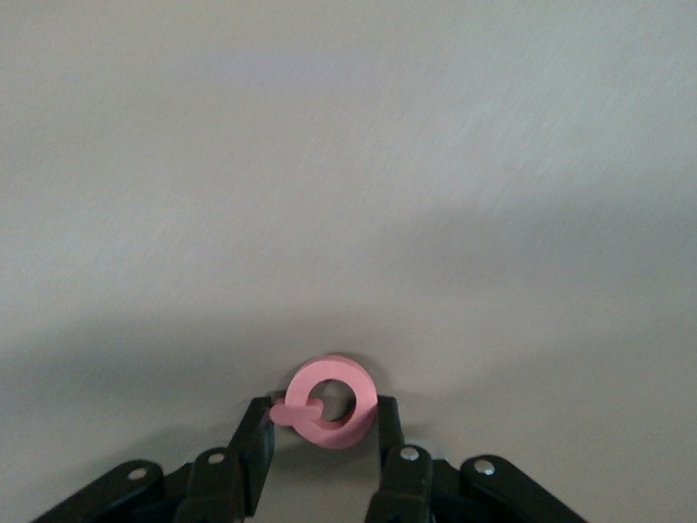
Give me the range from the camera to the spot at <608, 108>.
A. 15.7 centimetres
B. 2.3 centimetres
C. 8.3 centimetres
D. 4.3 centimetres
A
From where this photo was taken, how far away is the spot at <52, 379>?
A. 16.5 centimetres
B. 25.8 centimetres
A
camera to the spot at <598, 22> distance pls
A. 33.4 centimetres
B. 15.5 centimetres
B
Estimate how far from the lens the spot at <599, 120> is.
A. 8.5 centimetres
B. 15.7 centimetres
B
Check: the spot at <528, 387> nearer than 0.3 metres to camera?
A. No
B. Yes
B
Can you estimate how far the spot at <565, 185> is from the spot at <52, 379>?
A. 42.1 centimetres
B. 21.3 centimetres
B
